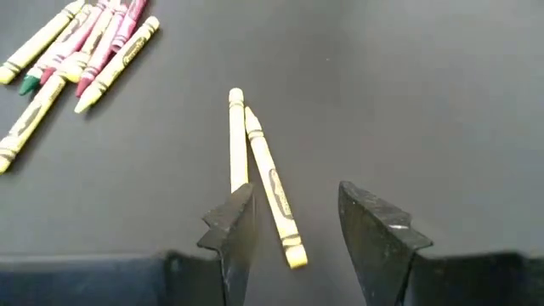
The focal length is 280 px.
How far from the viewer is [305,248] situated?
0.423ft

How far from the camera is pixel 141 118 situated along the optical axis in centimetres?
17.0

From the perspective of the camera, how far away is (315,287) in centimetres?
12.1

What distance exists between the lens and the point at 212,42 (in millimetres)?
204

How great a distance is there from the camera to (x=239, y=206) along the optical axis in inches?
3.36

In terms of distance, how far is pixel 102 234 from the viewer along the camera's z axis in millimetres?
135

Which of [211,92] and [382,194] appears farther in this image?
[211,92]

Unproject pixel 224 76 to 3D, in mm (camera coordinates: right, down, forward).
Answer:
(-31, -51, 187)

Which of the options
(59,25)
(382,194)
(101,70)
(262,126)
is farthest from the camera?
(59,25)

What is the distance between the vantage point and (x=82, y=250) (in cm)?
13.1

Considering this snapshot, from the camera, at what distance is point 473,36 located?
20.1cm

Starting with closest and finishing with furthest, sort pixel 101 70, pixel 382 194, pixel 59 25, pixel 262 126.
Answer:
pixel 382 194 < pixel 262 126 < pixel 101 70 < pixel 59 25

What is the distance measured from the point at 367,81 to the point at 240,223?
14.2 centimetres

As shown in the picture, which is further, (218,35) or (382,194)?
(218,35)

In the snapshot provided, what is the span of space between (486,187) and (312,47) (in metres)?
0.137

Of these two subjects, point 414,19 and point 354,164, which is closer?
point 354,164

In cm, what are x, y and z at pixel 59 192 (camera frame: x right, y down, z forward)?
(-11.3, 2.2, 14.6)

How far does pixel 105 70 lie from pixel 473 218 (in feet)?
0.762

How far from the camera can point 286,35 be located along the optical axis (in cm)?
20.6

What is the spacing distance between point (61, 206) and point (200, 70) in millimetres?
115

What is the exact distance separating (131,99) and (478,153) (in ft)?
0.692

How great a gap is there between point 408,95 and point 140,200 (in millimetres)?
170

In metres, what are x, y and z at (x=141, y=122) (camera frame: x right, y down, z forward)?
(-0.079, -0.017, 0.168)
